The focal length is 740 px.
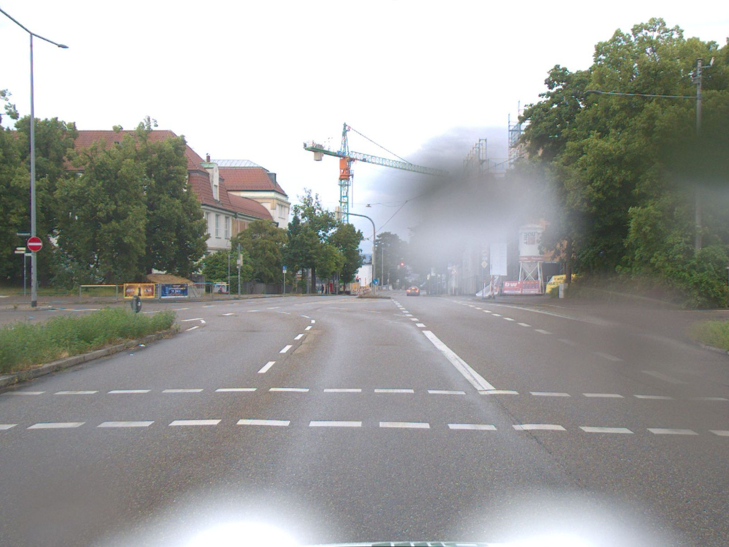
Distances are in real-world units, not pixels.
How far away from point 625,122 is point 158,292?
29.4 metres

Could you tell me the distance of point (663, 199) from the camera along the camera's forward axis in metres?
34.6

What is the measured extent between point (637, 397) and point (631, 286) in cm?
2998

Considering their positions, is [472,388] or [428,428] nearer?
[428,428]

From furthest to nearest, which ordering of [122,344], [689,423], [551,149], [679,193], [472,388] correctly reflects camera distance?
1. [551,149]
2. [679,193]
3. [122,344]
4. [472,388]
5. [689,423]

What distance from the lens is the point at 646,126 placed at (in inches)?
1437

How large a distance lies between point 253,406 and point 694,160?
33.4 metres

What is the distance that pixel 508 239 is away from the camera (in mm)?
76217

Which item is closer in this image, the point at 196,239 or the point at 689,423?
the point at 689,423

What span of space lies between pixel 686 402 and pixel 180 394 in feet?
21.1

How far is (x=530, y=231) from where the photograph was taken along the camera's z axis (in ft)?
231

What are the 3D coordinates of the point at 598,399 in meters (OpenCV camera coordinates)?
(2.98, 1.52, 9.29)

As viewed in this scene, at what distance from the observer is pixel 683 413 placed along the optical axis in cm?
840

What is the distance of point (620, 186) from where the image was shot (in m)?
43.0

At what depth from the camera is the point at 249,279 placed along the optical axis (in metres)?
70.7

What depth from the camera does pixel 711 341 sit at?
16.8 m

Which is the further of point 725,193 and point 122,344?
point 725,193

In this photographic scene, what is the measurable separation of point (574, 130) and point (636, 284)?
9807mm

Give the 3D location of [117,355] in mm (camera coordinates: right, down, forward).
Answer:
(-4769, 1503, 14424)

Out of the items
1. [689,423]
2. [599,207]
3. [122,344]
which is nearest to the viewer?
[689,423]

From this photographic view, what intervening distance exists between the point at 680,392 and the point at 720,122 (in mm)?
31056

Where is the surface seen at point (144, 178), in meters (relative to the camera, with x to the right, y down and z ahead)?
(-17.95, -7.42, 60.78)

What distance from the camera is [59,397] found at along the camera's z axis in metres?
9.49
